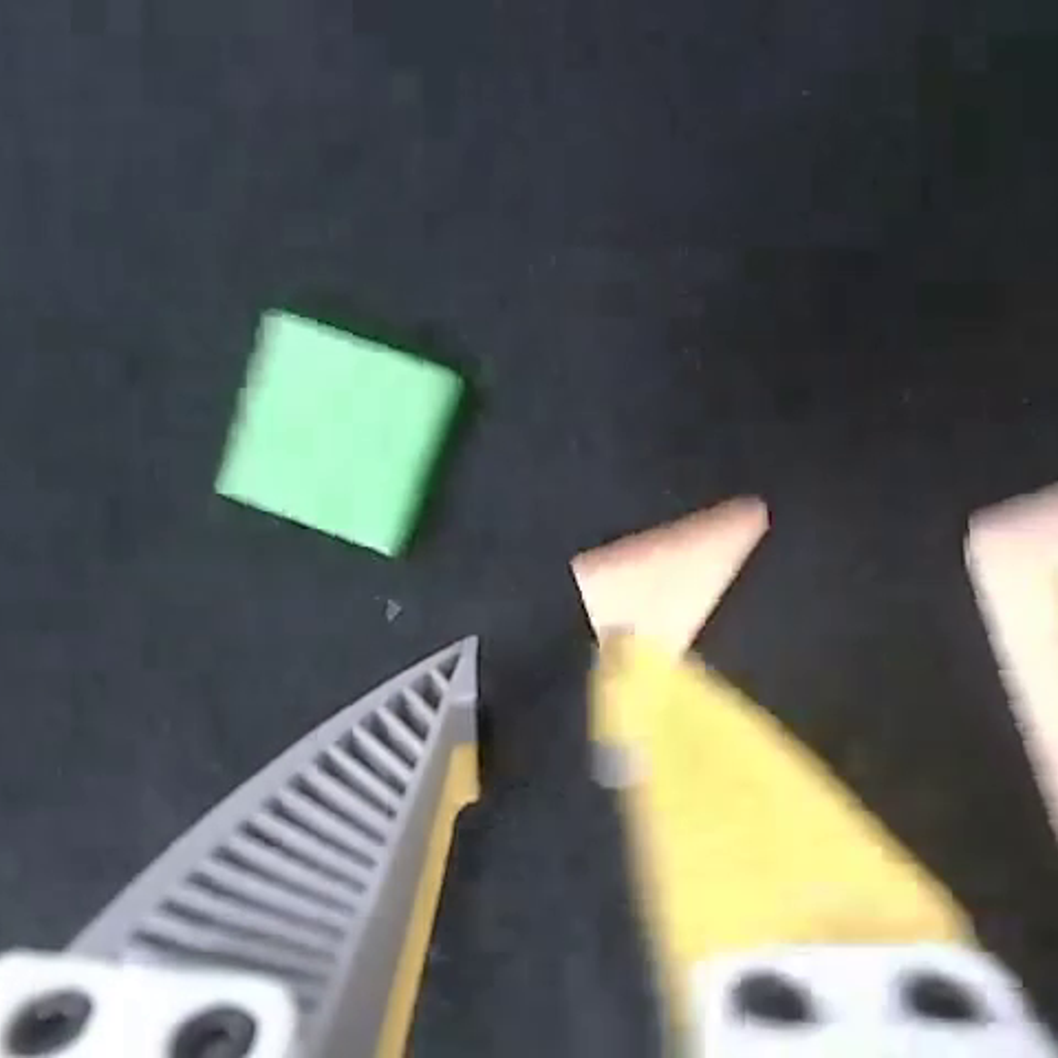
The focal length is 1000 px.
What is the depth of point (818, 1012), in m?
0.073
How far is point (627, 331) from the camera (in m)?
0.170
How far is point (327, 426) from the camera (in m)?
0.170
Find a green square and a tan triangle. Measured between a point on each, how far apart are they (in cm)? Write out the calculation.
Green square: pixel (340, 428), depth ≈ 17.0 cm
Tan triangle: pixel (671, 569), depth ≈ 17.6 cm
Difference across the image ≈ 6.2 cm
Depth difference = 17.6 - 17.0 = 0.6 cm
Total distance = sqrt(difference across the image^2 + depth difference^2) = sqrt(6.2^2 + 0.6^2) = 6.2 cm
